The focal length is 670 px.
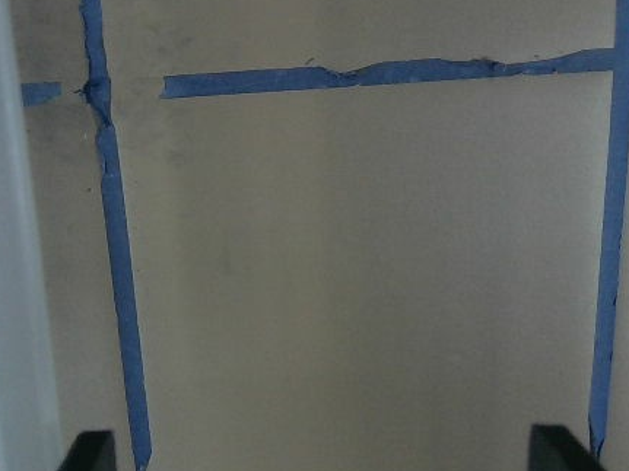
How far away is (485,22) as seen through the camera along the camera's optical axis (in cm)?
30.0

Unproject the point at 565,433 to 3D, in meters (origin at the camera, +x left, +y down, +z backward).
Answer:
(-0.051, 0.041, -0.144)

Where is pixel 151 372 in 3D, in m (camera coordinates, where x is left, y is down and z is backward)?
(0.082, 0.069, -0.340)

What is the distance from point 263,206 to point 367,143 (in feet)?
0.186

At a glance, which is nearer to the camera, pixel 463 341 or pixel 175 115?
pixel 175 115

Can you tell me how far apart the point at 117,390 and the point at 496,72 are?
240mm

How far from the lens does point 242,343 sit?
1.113ft

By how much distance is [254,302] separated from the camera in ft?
1.092

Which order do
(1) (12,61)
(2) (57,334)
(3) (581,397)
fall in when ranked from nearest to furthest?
(1) (12,61), (2) (57,334), (3) (581,397)

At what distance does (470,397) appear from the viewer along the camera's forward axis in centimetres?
35.8

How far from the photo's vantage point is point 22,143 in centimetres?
30.0

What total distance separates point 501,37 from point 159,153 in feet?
0.535

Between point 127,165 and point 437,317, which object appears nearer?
point 127,165

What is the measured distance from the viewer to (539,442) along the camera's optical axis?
0.477ft

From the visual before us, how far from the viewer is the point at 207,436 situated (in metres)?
0.354

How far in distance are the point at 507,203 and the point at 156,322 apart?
7.06 inches

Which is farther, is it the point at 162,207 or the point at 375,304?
the point at 375,304

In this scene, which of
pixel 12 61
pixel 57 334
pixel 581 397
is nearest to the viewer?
pixel 12 61

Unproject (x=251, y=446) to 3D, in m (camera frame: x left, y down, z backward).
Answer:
(0.033, 0.110, -0.358)

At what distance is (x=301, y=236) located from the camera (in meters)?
0.324

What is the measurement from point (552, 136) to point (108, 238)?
214mm

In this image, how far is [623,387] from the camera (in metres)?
0.363

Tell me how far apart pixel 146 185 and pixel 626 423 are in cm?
27.7
